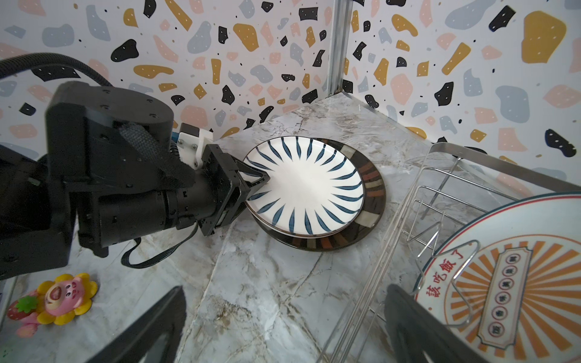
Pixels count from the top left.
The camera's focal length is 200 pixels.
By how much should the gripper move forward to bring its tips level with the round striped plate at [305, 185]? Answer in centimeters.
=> 22.8 cm
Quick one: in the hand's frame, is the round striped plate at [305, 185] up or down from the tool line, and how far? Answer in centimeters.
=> 6.8 cm down
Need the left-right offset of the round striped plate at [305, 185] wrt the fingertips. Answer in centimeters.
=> 3.4 cm right
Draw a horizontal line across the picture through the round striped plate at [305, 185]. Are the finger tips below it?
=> yes
